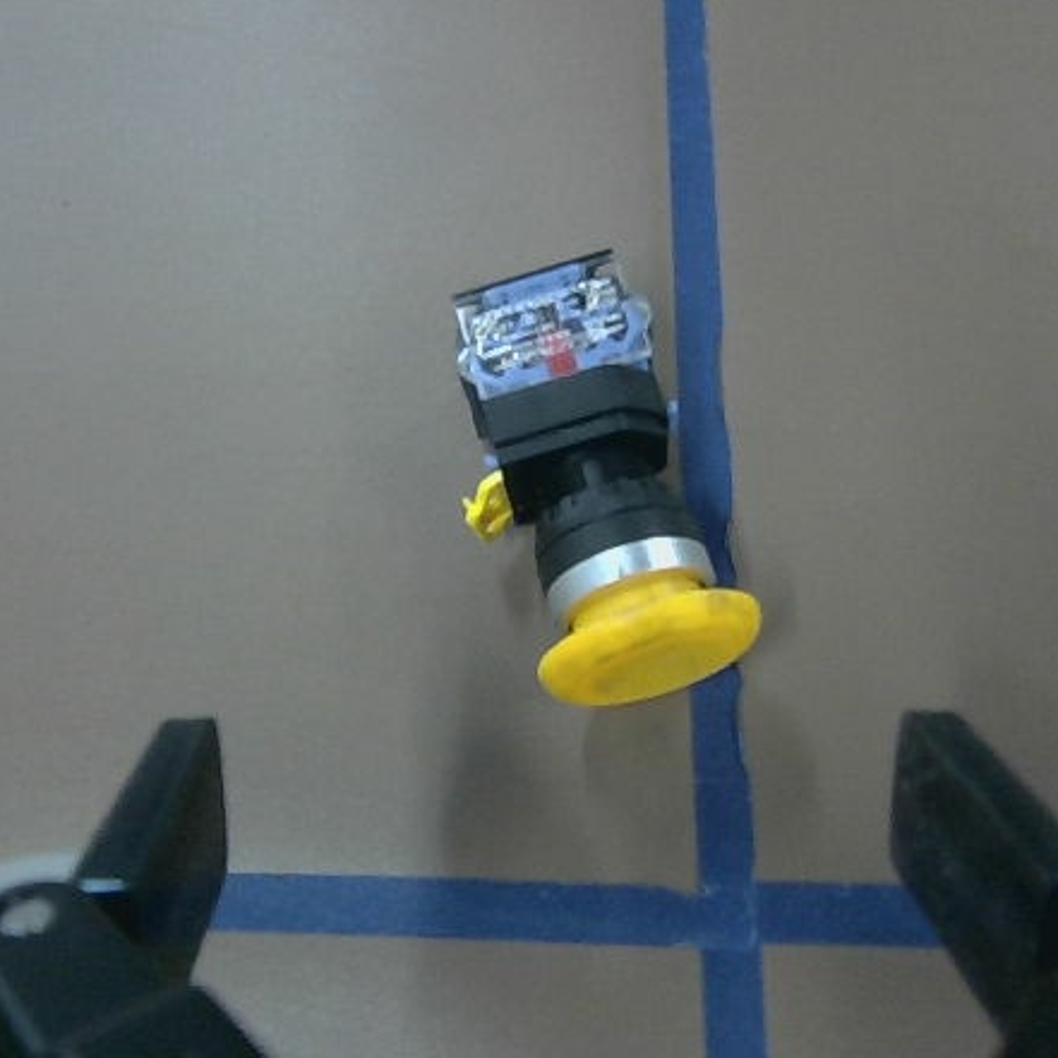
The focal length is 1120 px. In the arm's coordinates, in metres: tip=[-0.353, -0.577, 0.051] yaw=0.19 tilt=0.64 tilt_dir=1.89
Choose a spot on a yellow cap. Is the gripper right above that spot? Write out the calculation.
Yellow cap: pixel (656, 632)
Spot straight below the gripper: (571, 798)
Offset right in the picture: about 0.016 m
Offset up in the picture: about 0.019 m
Picture right, in the arm's axes = (cos(yaw), sin(yaw)) = (cos(0.19), sin(0.19)) = (0.982, 0.189)
Picture up, in the arm's axes = (-sin(yaw), cos(yaw)) = (-0.189, 0.982)
Move = offset right * picture right + offset up * picture up = 0.016 * (0.982, 0.189) + 0.019 * (-0.189, 0.982) = (0.012, 0.022) m
Goal = tip + move = (-0.353, -0.577) + (0.012, 0.022) = (-0.341, -0.555) m
Length of the move = sqrt(0.012^2 + 0.022^2) = 0.025 m
Lined up (within 0.02 m)? 0.025 >= 0.02, so no
